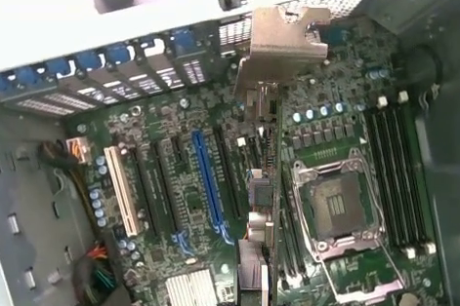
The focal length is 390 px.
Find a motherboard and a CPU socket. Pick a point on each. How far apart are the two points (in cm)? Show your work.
Motherboard: at (170, 160), depth ≈ 37.0 cm
CPU socket: at (337, 207), depth ≈ 37.6 cm
Difference across the image ≈ 16.8 cm
Depth difference = 37.6 − 37.0 = 0.6 cm
Total distance = √(difference across the image² + depth difference²) = √(16.8² + 0.6²) = 16.8 cm
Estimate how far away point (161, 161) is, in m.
0.369
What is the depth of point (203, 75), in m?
0.326
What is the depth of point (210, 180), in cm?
36.4
